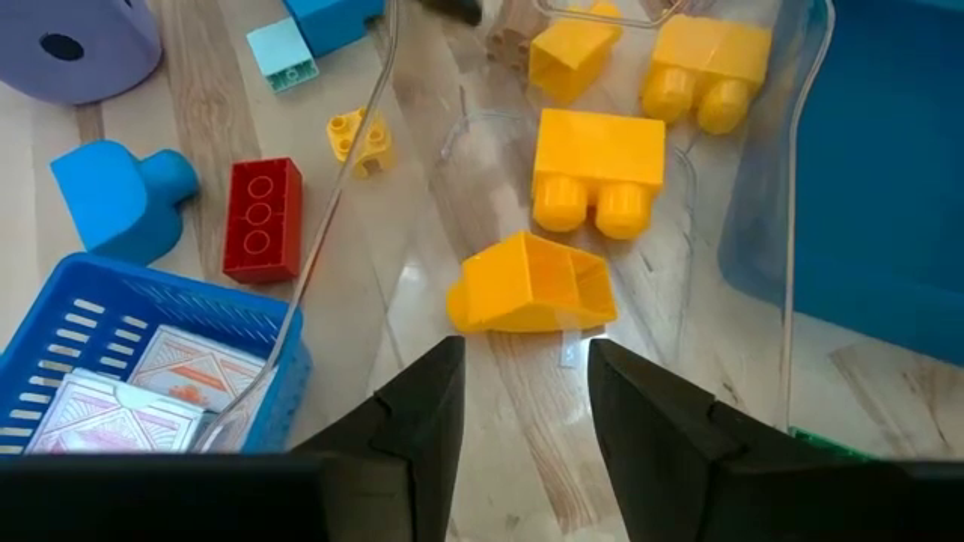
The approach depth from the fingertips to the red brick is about 15.3 cm.
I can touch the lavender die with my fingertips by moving 24.3 cm to the left, 8.2 cm up and 20.9 cm forward.
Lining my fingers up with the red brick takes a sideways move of 12.4 cm to the left.
